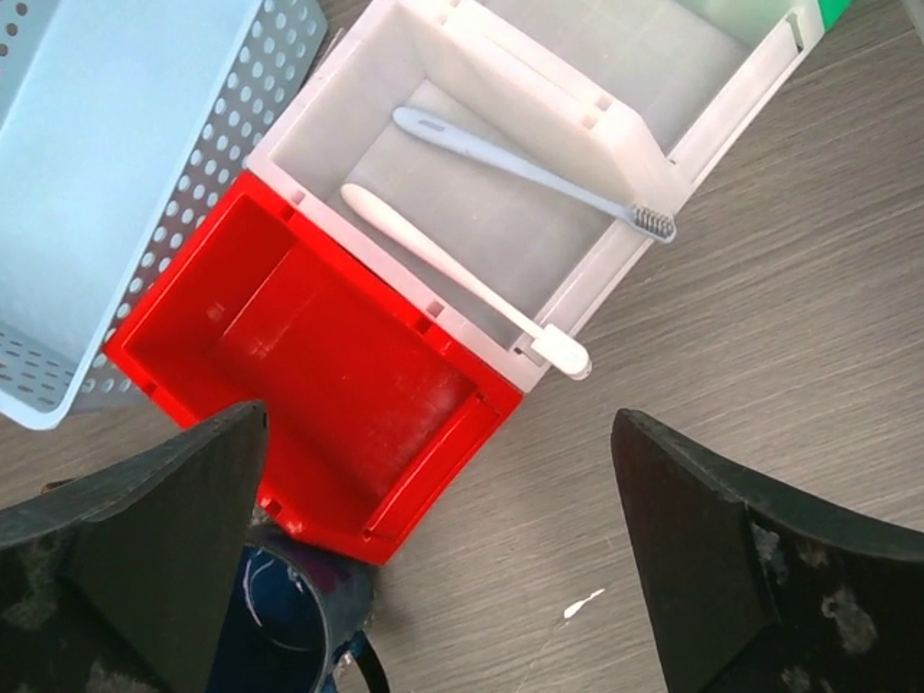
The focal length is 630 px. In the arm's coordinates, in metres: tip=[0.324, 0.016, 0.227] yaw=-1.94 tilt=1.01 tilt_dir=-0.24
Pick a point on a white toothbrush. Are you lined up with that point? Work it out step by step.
White toothbrush: pixel (556, 345)
Where the gripper would land if it went straight down: (505, 419)
Offset right in the picture ≈ 0.027 m
Offset up in the picture ≈ 0.035 m
Picture right, in the arm's axes = (cos(yaw), sin(yaw)) = (cos(-1.94), sin(-1.94)) = (-0.361, -0.933)
Picture up, in the arm's axes = (-sin(yaw), cos(yaw)) = (0.933, -0.361)
Move = offset right × picture right + offset up × picture up = 0.027 × (-0.361, -0.933) + 0.035 × (0.933, -0.361) = (0.023, -0.038) m
Target = tip + move = (0.324, 0.016) + (0.023, -0.038) = (0.347, -0.022) m
Length of the move = √(0.023² + (-0.038)²) = 0.044 m
Lined up (within 0.02 m)? 0.044 ≥ 0.02, so no
